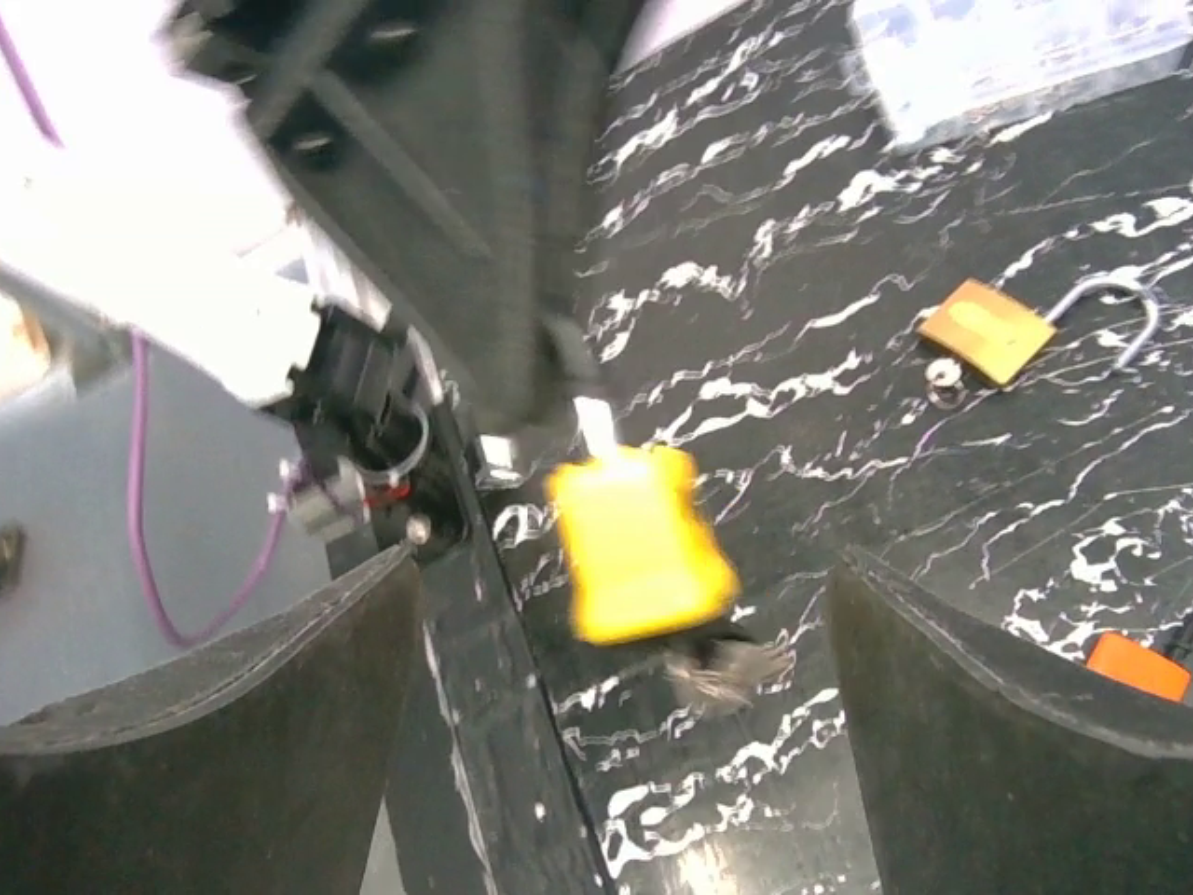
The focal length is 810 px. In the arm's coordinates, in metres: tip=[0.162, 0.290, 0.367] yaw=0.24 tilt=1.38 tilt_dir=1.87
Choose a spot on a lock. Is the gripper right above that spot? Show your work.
Lock: at (640, 541)
Where the gripper would land: (607, 569)
Gap right in the picture: about 0.007 m
Gap up in the picture: about 0.006 m
Picture right, in the arm's axes = (cos(yaw), sin(yaw)) = (cos(0.24), sin(0.24)) = (0.971, 0.238)
Picture up, in the arm's axes = (-sin(yaw), cos(yaw)) = (-0.238, 0.971)
Move = gap right * picture right + gap up * picture up = 0.007 * (0.971, 0.238) + 0.006 * (-0.238, 0.971) = (0.005, 0.007) m
New position = tip + move = (0.162, 0.290) + (0.005, 0.007) = (0.167, 0.297) m
Distance to move = sqrt(0.005^2 + 0.007^2) = 0.009 m
Lined up (within 0.02 m)? 0.009 < 0.02, so yes
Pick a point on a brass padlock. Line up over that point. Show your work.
Brass padlock: at (987, 330)
Where the gripper would land: (607, 569)
Gap right in the picture: about 0.147 m
Gap up in the picture: about 0.252 m
Picture right, in the arm's axes = (cos(yaw), sin(yaw)) = (cos(0.24), sin(0.24)) = (0.971, 0.238)
Picture up, in the arm's axes = (-sin(yaw), cos(yaw)) = (-0.238, 0.971)
Move = gap right * picture right + gap up * picture up = 0.147 * (0.971, 0.238) + 0.252 * (-0.238, 0.971) = (0.083, 0.280) m
New position = tip + move = (0.162, 0.290) + (0.083, 0.280) = (0.245, 0.570) m
Distance to move = sqrt(0.083^2 + 0.280^2) = 0.292 m
Lined up already (within 0.02 m)? 0.292 >= 0.02, so no
